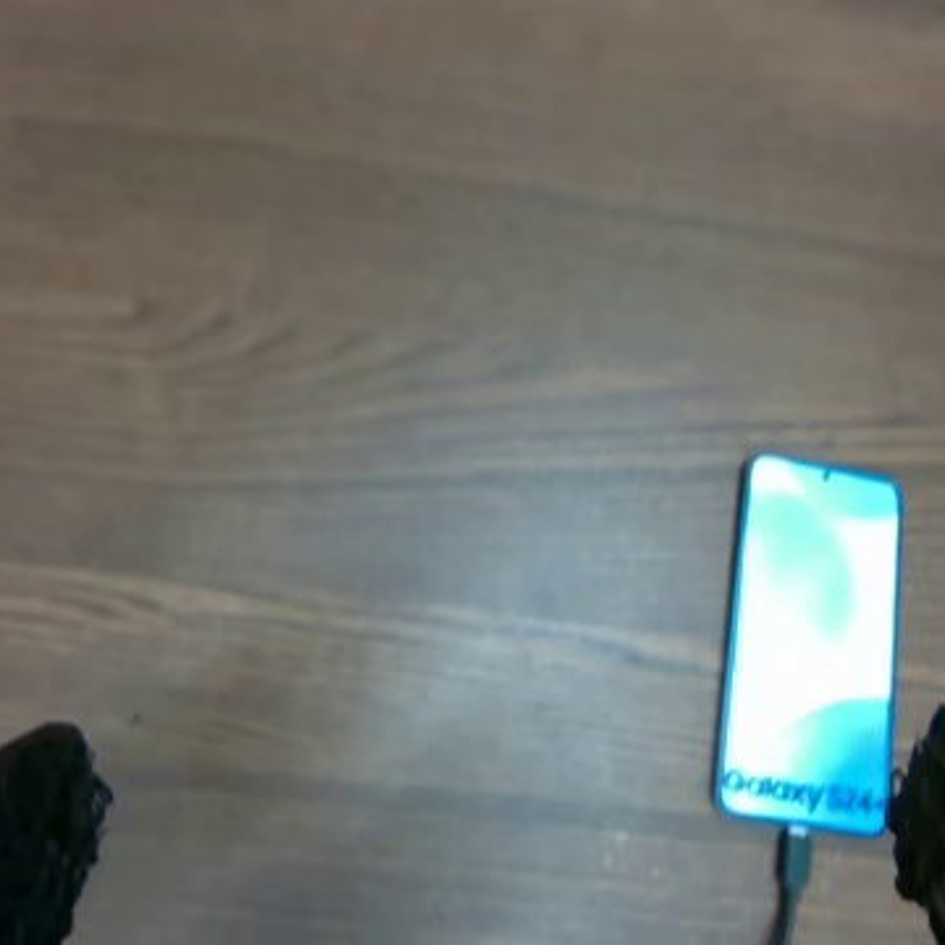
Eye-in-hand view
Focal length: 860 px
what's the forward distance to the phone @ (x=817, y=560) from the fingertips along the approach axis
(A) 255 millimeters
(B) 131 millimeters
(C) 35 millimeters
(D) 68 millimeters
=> A
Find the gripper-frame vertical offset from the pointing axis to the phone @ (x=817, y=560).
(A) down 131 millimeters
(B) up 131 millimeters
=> A
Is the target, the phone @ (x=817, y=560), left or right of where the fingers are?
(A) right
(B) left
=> A
